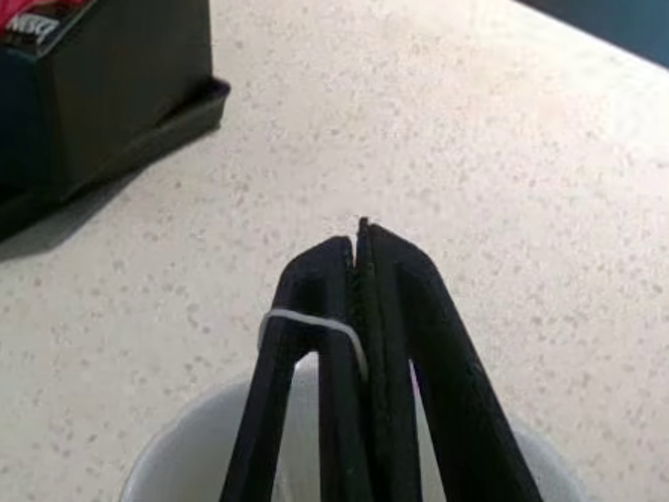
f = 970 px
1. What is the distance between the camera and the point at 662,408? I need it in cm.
about 33.6cm
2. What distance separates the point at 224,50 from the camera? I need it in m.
about 0.512m
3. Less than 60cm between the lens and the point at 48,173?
yep
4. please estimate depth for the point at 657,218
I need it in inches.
about 16.7in
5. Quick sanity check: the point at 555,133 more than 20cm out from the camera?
yep
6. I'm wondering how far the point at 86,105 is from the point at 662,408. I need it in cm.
about 23.4cm
